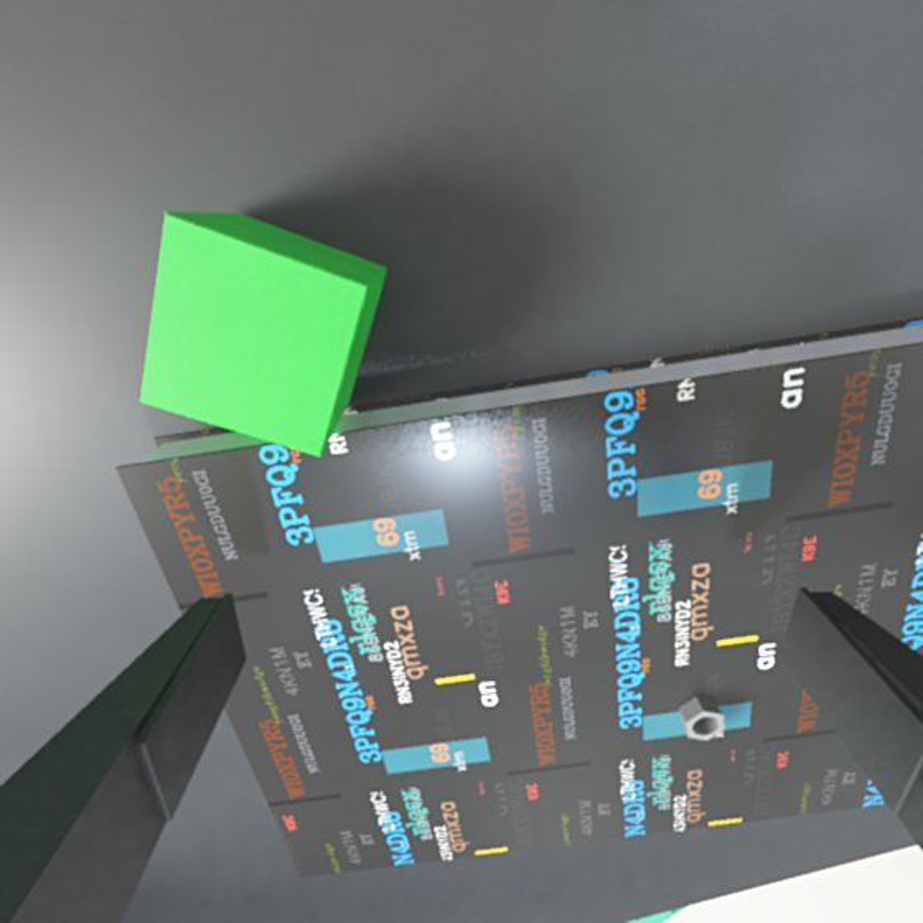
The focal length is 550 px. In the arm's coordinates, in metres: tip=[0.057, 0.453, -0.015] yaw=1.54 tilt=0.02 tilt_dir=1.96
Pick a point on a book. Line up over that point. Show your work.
Book: pixel (552, 594)
Spot straight below the gripper: (501, 550)
Error right in the picture: about 0.012 m
Error up in the picture: about -0.013 m
Picture right, in the arm's axes = (cos(yaw), sin(yaw)) = (cos(1.54), sin(1.54)) = (0.031, 1.000)
Picture up, in the arm's axes = (-sin(yaw), cos(yaw)) = (-1.000, 0.031)
Move = error right * picture right + error up * picture up = 0.012 * (0.031, 1.000) + (-0.013) * (-1.000, 0.031) = (0.013, 0.012) m
Target = tip + move = (0.057, 0.453) + (0.013, 0.012) = (0.070, 0.465) m
Length of the move = sqrt(0.013^2 + 0.012^2) = 0.018 m
Lined up before moving (within 0.02 m)? 0.018 < 0.02, so yes
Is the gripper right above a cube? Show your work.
Cube: pixel (257, 328)
Spot straight below the gripper: (501, 550)
Error right in the picture: about -0.043 m
Error up in the picture: about 0.054 m
Picture right, in the arm's axes = (cos(yaw), sin(yaw)) = (cos(1.54), sin(1.54)) = (0.031, 1.000)
Picture up, in the arm's axes = (-sin(yaw), cos(yaw)) = (-1.000, 0.031)
Move = error right * picture right + error up * picture up = -0.043 * (0.031, 1.000) + 0.054 * (-1.000, 0.031) = (-0.055, -0.041) m
Target = tip + move = (0.057, 0.453) + (-0.055, -0.041) = (0.002, 0.412) m
Length of the move = sqrt((-0.055)^2 + (-0.041)^2) = 0.069 m
Lined up (within 0.02 m)? 0.069 >= 0.02, so no
